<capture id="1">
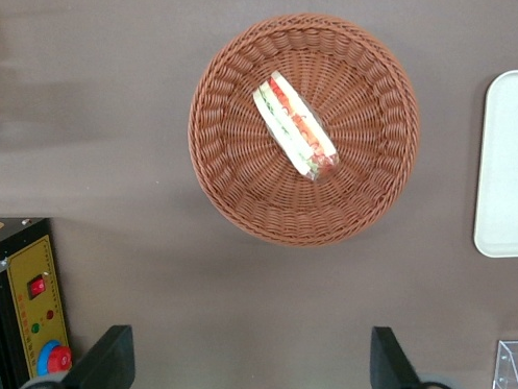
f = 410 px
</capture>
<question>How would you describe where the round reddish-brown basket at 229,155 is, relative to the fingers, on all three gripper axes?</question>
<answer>Left 6.3 cm / up 5.1 cm / forward 41.4 cm.</answer>
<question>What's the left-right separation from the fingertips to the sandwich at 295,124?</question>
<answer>Right 2.6 cm.</answer>
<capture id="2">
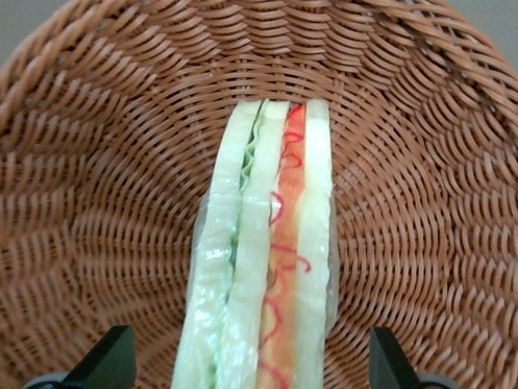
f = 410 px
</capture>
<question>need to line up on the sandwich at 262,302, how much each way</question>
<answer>Right 0.4 cm / up 2.2 cm.</answer>
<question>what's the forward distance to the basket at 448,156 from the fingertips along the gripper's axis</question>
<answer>6.2 cm.</answer>
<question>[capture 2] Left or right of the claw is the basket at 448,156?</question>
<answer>Right.</answer>
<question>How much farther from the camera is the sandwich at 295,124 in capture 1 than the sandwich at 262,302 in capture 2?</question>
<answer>33.1 cm.</answer>
